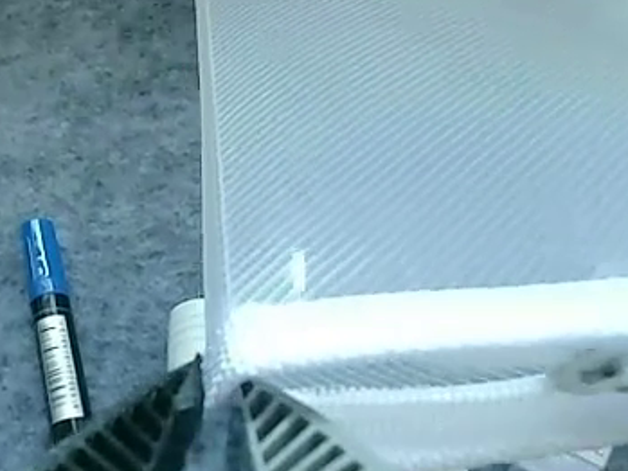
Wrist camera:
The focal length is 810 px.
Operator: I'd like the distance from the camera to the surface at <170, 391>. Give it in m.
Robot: approximately 0.120 m
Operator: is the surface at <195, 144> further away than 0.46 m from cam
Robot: no
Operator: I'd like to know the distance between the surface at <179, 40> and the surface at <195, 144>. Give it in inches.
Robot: approximately 1.9 in
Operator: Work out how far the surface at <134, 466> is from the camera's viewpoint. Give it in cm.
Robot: approximately 10.4 cm
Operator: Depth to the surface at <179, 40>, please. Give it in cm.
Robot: approximately 27.9 cm
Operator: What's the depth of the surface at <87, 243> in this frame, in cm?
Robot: approximately 23.0 cm
